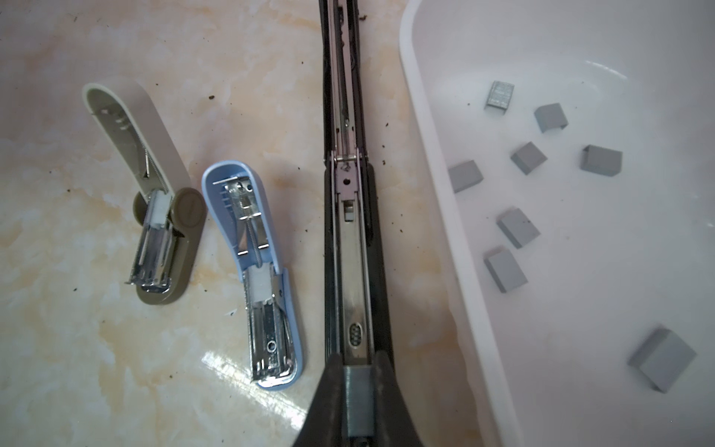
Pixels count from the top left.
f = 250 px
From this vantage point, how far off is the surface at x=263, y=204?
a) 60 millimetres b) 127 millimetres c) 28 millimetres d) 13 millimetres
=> b) 127 millimetres
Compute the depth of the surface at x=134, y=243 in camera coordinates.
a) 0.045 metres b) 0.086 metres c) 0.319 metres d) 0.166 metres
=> d) 0.166 metres
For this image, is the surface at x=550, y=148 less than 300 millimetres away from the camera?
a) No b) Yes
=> b) Yes
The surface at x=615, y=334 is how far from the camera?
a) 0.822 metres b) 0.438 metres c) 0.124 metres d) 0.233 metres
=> c) 0.124 metres
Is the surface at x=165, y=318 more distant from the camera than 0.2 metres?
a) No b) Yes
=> a) No
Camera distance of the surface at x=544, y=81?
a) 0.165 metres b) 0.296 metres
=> a) 0.165 metres
